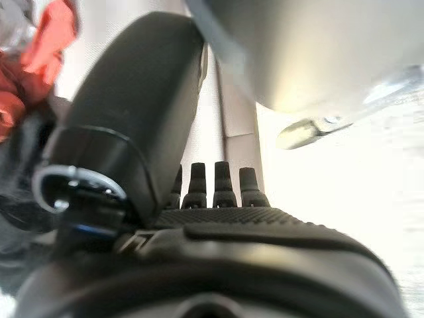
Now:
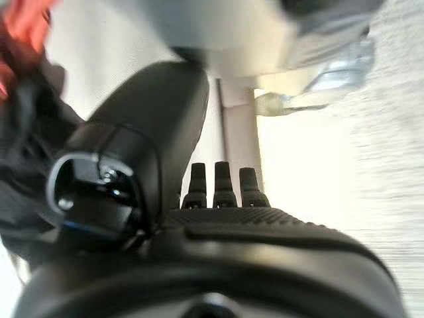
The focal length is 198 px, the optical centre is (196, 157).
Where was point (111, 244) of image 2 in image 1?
on the gripper
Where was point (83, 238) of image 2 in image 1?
on the gripper
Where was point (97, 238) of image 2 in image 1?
on the gripper
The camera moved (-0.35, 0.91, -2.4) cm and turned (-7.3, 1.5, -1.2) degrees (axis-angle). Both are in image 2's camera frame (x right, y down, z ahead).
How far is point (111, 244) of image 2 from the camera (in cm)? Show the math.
In image 1: it moves with the camera, so can't triangulate
Depth ≈ 4.8 cm
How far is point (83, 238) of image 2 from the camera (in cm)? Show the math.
In image 1: it moves with the camera, so can't triangulate
Depth ≈ 4.9 cm
